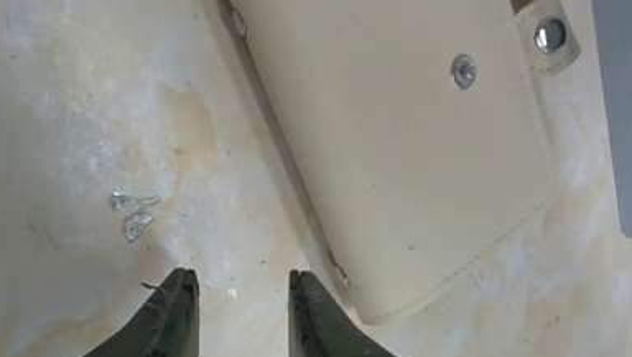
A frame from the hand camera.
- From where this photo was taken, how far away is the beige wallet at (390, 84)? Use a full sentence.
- From the lens, the beige wallet at (390, 84) is about 183 millimetres away.
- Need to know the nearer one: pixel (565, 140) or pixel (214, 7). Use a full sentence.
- Between pixel (565, 140) and pixel (214, 7), the one closer to the camera is pixel (214, 7).
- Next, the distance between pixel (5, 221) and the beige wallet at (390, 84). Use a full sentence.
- The vector from pixel (5, 221) to the beige wallet at (390, 84) has a length of 98 millimetres.
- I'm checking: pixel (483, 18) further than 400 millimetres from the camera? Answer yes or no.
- No.
